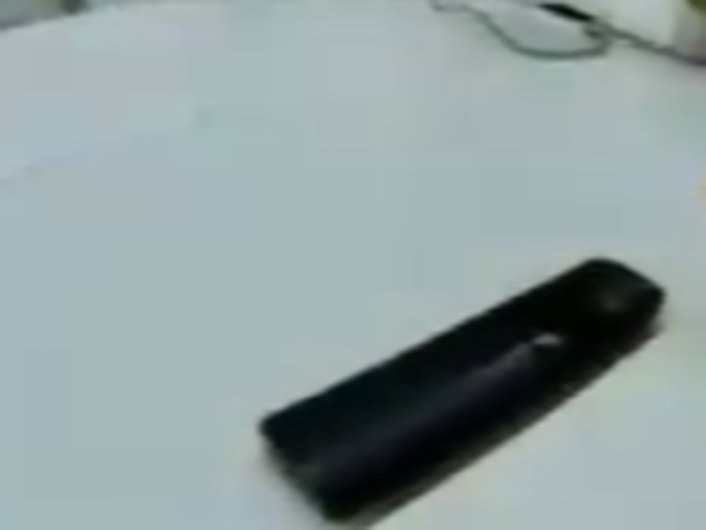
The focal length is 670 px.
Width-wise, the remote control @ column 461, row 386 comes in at 3.8 centimetres.
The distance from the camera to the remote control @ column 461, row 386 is 19.0 centimetres.
